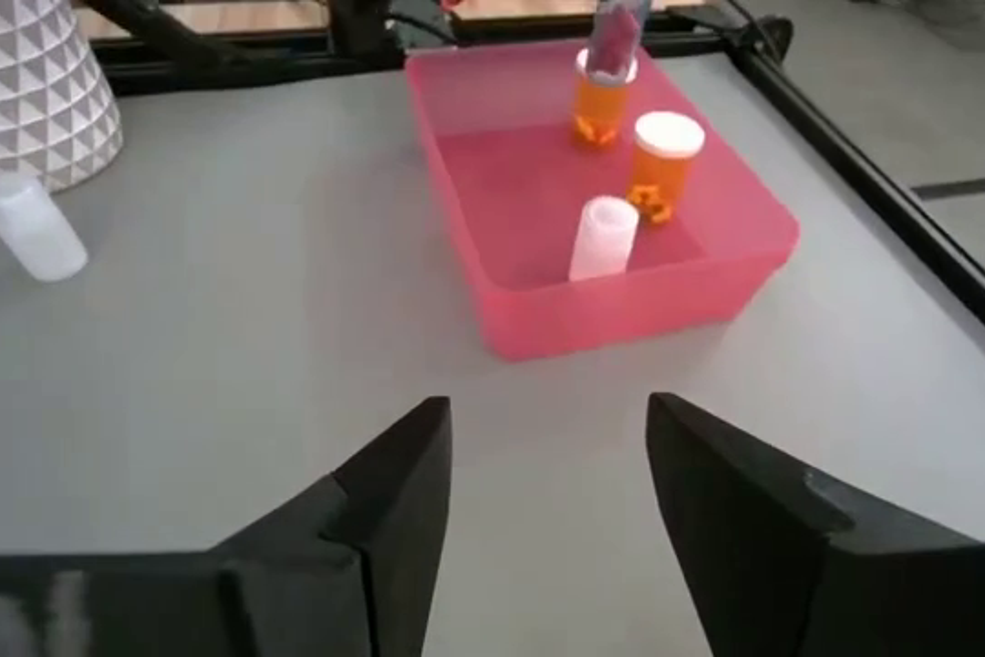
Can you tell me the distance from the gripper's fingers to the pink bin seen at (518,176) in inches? Around 14.4 inches
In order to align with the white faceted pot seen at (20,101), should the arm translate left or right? Left
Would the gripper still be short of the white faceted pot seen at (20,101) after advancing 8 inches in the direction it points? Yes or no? Yes
